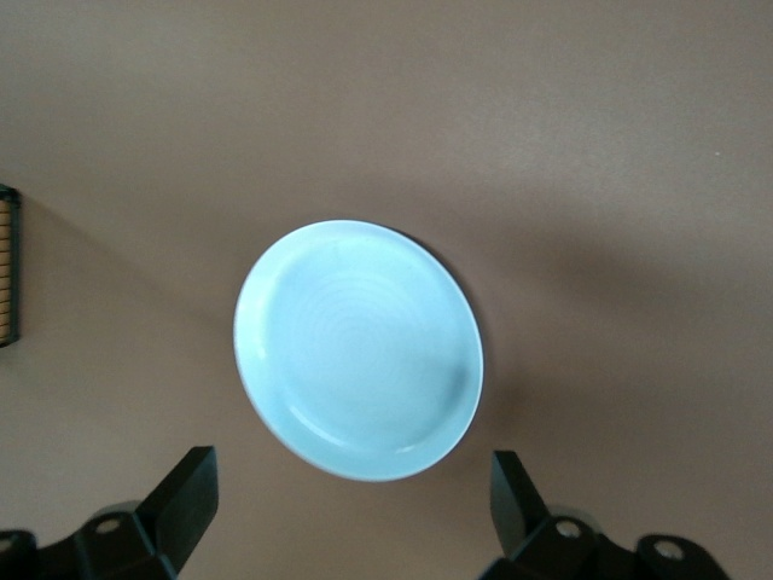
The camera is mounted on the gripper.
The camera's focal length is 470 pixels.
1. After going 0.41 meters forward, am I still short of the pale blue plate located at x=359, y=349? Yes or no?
No.
